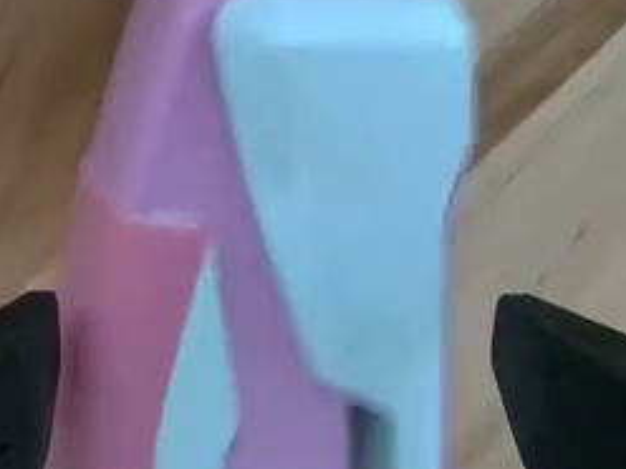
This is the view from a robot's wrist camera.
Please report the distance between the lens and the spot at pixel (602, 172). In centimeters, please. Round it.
Its depth is about 18 cm.

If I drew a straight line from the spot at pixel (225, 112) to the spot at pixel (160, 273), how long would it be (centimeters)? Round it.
Roughly 2 cm.

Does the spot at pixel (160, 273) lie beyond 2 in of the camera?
Yes

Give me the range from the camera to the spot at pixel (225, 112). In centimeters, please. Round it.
10 cm from the camera.

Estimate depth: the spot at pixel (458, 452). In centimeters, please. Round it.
Around 19 cm.

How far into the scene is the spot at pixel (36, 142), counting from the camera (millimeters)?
That's 122 mm.

